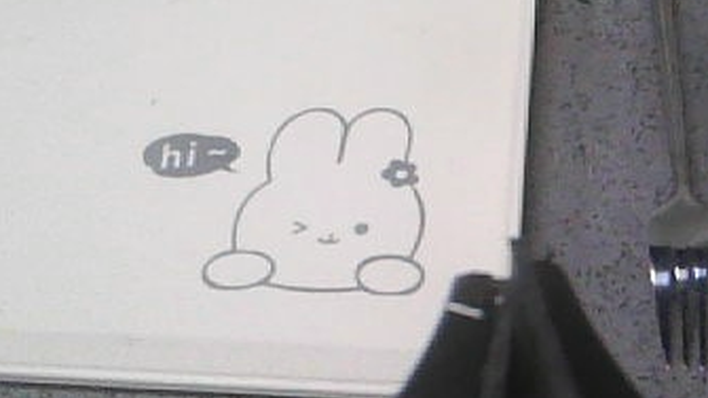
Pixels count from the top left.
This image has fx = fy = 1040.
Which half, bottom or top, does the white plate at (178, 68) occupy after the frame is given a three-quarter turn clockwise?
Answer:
Bottom.
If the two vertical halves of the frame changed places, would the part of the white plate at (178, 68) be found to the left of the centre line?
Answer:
No.
